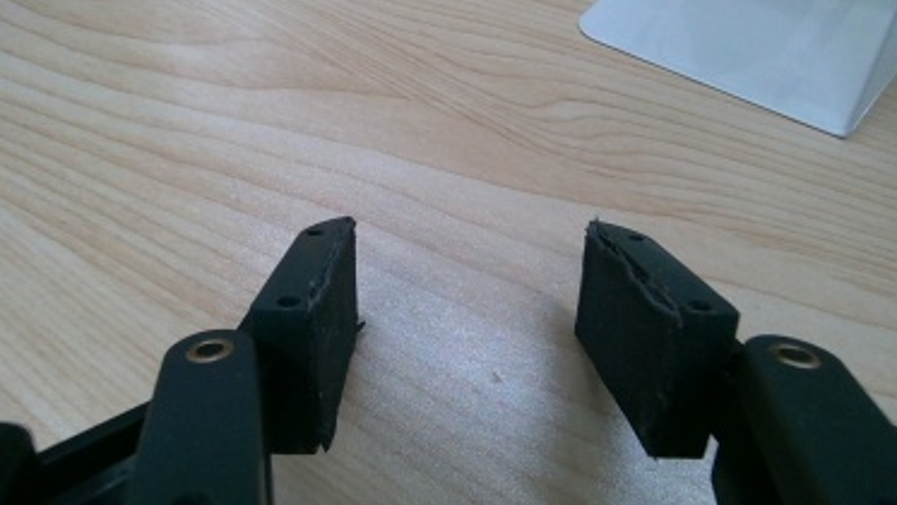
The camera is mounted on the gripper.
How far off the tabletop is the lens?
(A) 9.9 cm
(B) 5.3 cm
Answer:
(A)
